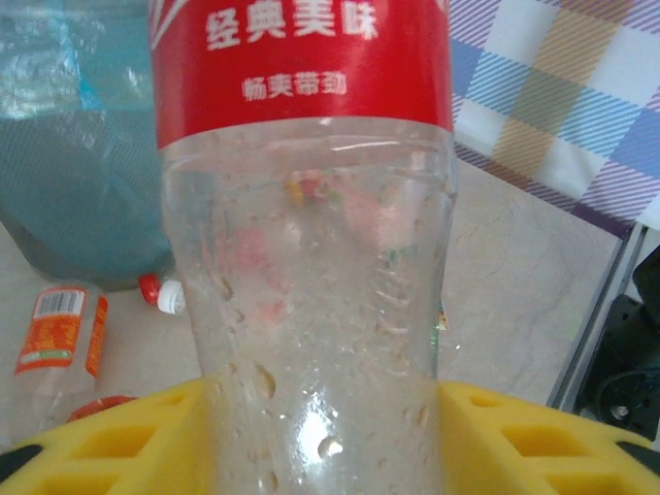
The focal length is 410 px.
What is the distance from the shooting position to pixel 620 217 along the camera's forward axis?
0.681m

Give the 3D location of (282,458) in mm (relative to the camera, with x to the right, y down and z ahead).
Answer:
(-7, 37, 71)

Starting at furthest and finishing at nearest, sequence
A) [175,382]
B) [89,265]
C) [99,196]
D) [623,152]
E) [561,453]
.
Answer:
1. [623,152]
2. [89,265]
3. [175,382]
4. [99,196]
5. [561,453]

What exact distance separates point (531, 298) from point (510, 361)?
0.363 feet

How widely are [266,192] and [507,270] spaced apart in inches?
21.06

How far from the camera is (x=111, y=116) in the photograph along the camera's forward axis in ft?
0.990

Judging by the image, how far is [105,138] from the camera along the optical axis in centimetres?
31.3

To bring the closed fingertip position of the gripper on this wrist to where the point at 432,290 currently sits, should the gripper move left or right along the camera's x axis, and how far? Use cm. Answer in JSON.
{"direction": "right", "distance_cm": 2.2}

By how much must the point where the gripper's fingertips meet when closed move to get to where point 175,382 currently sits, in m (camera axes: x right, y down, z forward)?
(-0.138, 0.088, 0.280)

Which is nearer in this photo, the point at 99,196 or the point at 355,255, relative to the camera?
the point at 355,255

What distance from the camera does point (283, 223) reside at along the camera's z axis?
0.234ft

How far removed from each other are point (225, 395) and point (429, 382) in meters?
0.040

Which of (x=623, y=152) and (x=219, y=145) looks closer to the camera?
(x=219, y=145)

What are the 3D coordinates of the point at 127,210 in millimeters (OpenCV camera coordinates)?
(-181, -35, 370)

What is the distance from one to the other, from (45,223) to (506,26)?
714 mm

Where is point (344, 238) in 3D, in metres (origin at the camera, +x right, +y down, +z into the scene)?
(0.004, -0.002, 0.072)

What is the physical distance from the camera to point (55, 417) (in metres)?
0.336

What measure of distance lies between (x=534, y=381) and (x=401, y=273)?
0.426 meters

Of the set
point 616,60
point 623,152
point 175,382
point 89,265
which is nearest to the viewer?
point 175,382

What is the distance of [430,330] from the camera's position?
8.3 centimetres

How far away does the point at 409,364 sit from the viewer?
77mm

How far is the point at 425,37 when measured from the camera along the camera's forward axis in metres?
0.076

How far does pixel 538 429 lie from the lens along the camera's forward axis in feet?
0.229

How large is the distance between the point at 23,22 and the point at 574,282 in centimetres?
62.2

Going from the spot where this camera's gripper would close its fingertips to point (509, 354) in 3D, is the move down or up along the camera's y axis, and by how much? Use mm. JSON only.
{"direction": "down", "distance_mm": 81}

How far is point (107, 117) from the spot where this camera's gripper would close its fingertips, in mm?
296

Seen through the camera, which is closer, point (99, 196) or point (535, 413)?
point (535, 413)
